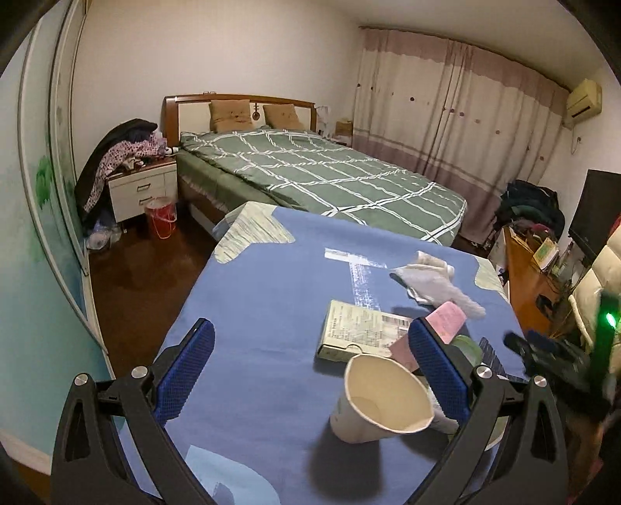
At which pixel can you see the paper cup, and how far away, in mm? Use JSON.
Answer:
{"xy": [381, 399], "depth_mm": 197}

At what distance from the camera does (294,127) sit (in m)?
2.396

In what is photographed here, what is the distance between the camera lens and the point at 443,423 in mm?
168

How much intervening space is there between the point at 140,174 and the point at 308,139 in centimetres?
171.9

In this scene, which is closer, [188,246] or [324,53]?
[188,246]

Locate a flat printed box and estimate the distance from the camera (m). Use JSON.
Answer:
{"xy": [360, 333], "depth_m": 0.264}

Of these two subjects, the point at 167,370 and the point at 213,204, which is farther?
the point at 213,204

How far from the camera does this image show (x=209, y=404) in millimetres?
191

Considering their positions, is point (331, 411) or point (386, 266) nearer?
point (331, 411)

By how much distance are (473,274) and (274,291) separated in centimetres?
43.7

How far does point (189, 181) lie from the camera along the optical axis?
1545mm

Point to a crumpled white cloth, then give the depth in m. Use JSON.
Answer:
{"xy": [435, 281], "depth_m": 0.367}

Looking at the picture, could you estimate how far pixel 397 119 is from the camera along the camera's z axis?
2.664 metres

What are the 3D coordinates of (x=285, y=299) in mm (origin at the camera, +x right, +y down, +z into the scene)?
(-32, 60, 330)

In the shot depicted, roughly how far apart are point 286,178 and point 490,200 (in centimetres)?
246.4

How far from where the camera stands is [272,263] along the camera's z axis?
1.263ft

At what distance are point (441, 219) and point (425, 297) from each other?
1.052 meters

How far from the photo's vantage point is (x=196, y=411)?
0.182 meters

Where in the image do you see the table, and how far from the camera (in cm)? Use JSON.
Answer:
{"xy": [272, 295], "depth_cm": 33.2}

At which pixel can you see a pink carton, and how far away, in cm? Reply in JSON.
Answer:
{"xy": [446, 321], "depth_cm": 23.0}

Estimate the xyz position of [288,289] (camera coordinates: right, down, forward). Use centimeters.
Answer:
(-2.8, 4.8, 34.6)

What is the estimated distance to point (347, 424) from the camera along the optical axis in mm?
159
